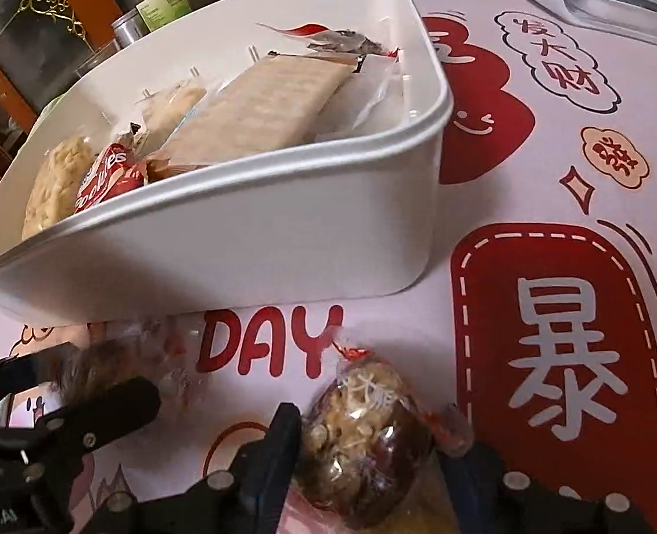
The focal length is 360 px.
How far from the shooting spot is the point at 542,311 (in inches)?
4.91

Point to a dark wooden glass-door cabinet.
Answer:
[18,41]

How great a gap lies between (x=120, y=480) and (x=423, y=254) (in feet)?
0.586

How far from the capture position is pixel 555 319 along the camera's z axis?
0.398 feet

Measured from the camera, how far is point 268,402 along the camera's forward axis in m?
0.135

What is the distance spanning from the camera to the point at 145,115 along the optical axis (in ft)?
0.758

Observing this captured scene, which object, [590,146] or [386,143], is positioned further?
[590,146]

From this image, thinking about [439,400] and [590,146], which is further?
[590,146]

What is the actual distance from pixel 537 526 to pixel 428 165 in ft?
0.280

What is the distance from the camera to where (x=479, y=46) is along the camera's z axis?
246 millimetres

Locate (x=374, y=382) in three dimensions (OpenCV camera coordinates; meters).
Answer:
(0.013, 0.033, 0.097)

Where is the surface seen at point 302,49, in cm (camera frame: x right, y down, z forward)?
(-2.6, -18.4, 25.9)

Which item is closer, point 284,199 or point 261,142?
point 284,199

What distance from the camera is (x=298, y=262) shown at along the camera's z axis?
0.118m

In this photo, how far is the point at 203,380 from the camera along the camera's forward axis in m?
0.149

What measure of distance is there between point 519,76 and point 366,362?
9.60 inches

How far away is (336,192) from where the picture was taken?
0.083 m

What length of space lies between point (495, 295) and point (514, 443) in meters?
0.060

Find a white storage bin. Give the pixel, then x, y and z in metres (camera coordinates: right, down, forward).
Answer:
(249,244), at (-0.024, -0.007, 0.107)
